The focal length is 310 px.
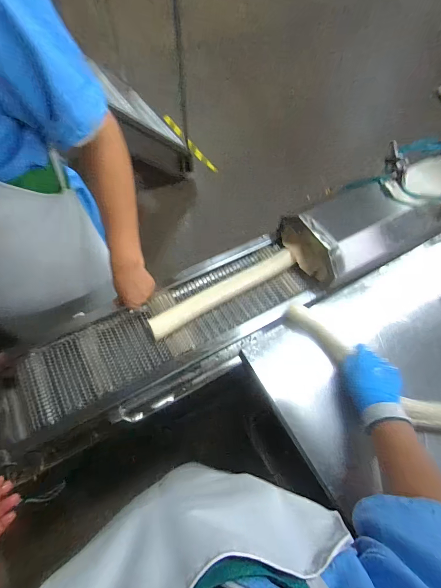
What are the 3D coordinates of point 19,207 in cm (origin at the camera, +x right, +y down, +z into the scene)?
(-34.9, -15.1, 53.2)

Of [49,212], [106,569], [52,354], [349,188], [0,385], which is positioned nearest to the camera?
[106,569]

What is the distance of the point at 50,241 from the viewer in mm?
609

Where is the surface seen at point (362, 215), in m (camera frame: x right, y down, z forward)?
(0.373, -0.206, 0.806)

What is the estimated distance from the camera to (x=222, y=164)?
2.371 m

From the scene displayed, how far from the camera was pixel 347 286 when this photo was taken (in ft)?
2.358

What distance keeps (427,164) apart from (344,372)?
0.630 metres

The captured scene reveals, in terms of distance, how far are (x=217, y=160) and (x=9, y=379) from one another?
2127 millimetres

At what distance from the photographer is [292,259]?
0.706 m

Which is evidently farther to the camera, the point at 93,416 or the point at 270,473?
the point at 270,473

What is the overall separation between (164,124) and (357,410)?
1.985 metres

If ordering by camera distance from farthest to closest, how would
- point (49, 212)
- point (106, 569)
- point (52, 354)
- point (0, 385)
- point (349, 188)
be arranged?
point (349, 188)
point (0, 385)
point (52, 354)
point (49, 212)
point (106, 569)

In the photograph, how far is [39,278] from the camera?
2.216ft

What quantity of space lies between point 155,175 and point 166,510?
6.534 feet

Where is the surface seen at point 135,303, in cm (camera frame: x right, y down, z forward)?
(-17.1, 1.8, 61.8)

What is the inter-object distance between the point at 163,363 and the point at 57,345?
0.227 meters

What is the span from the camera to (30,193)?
52.7 centimetres

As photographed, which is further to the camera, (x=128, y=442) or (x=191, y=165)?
(x=191, y=165)

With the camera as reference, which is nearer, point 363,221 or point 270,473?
point 270,473

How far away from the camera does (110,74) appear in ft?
6.120

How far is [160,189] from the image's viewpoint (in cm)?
201.0

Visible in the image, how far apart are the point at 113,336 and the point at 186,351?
0.525 feet

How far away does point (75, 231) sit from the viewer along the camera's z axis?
2.085 ft
